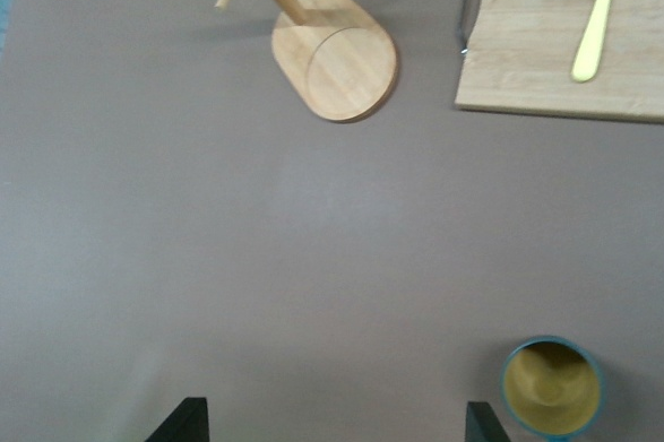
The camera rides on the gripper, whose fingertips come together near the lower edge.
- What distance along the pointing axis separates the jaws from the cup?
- 0.285 meters
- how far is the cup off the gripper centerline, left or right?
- 0.204 meters to the right
